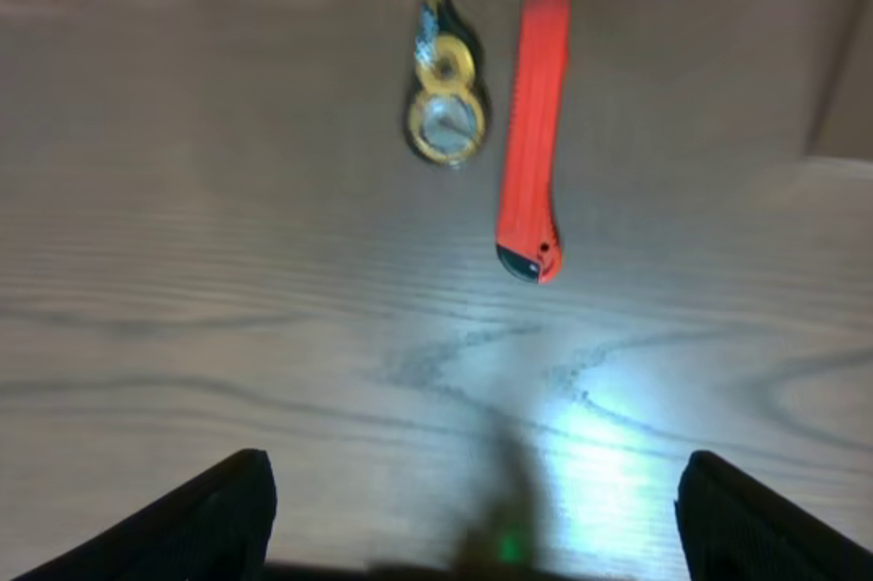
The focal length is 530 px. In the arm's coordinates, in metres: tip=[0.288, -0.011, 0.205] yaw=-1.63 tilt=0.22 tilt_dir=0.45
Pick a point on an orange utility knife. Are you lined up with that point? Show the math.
Orange utility knife: at (526, 229)
Going straight down, the gripper lands at: (509, 258)
Gap right in the picture: about 0.009 m
Gap up in the picture: about 0.017 m
Picture right, in the arm's axes = (cos(yaw), sin(yaw)) = (cos(-1.63), sin(-1.63)) = (-0.059, -0.998)
Picture up, in the arm's axes = (-sin(yaw), cos(yaw)) = (0.998, -0.059)
Move = gap right * picture right + gap up * picture up = 0.009 * (-0.059, -0.998) + 0.017 * (0.998, -0.059) = (0.016, -0.010) m
Target = tip + move = (0.288, -0.011) + (0.016, -0.010) = (0.304, -0.021) m
Distance to move = sqrt(0.016^2 + (-0.010)^2) = 0.019 m
Lined up (within 0.02 m)? 0.019 < 0.02, so yes
